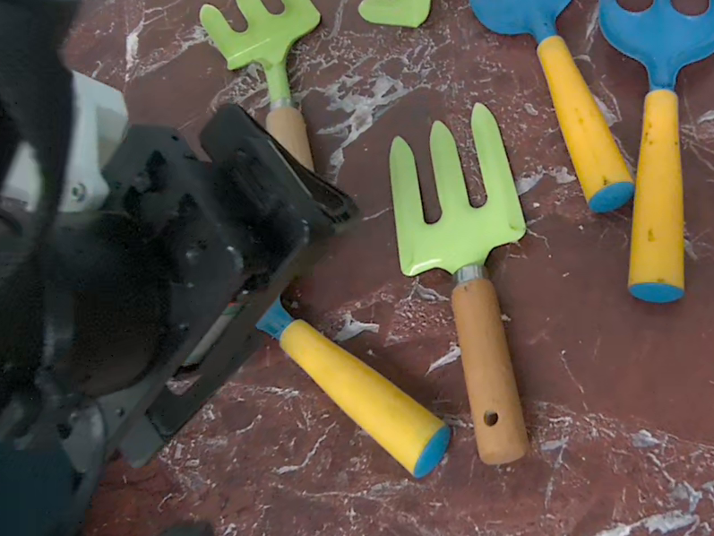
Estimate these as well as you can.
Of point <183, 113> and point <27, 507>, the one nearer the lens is point <27, 507>.
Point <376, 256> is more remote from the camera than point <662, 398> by 9.2 cm.
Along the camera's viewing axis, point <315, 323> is 36.0 cm out.
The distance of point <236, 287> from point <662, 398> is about 19.2 cm.
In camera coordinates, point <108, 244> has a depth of 21.4 cm.
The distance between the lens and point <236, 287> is 21.5 cm.
